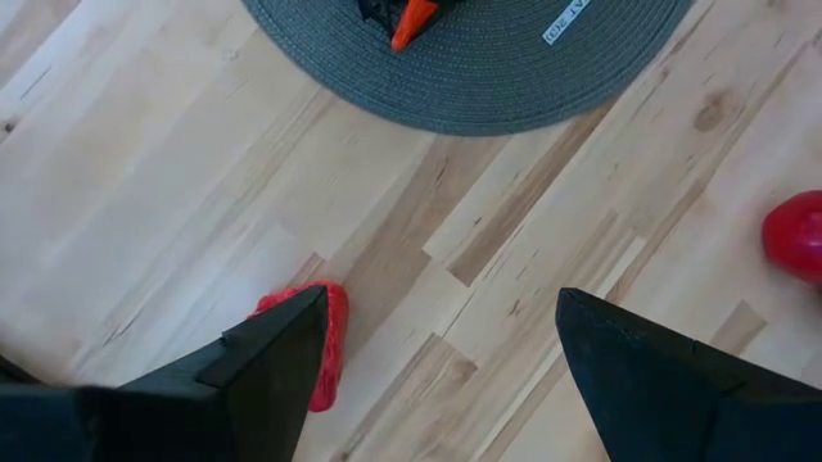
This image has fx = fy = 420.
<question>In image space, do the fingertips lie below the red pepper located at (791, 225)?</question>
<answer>yes</answer>
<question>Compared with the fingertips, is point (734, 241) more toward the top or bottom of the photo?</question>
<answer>top</answer>
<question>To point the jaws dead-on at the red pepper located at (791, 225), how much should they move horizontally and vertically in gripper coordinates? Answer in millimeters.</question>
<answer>262 millimeters to the right, then 39 millimeters down</answer>
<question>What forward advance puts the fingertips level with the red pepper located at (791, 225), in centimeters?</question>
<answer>roughly 18.6 centimeters</answer>
